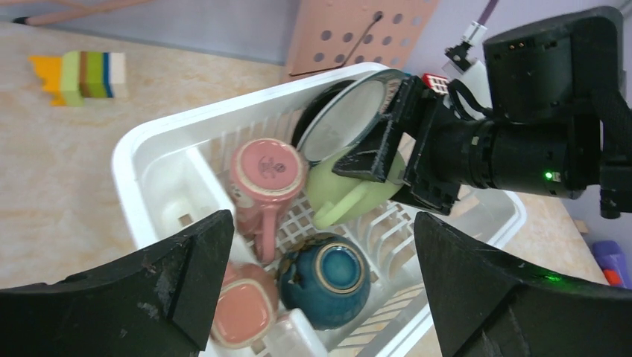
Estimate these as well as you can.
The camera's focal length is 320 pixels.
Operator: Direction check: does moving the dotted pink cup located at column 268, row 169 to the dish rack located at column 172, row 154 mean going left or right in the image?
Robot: Left
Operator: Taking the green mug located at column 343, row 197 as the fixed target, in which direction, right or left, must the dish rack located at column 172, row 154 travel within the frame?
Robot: Right
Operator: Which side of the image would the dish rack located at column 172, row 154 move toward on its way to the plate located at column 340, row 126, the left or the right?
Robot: Right
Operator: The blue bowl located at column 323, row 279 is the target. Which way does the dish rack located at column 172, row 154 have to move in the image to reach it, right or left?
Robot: Right
